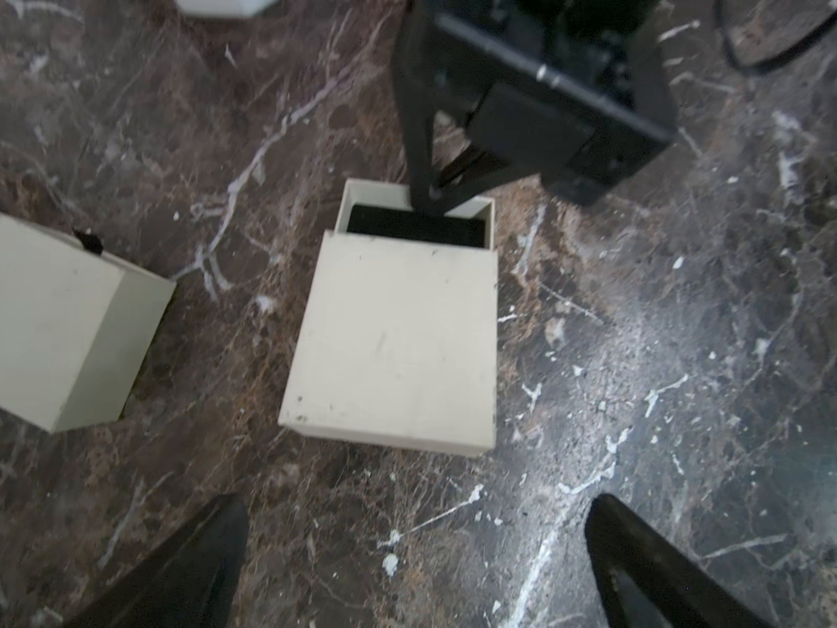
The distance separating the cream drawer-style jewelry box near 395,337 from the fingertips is 0.060 m.
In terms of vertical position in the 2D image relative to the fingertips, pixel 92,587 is further down.
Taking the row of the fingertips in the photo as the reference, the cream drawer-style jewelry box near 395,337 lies above it.
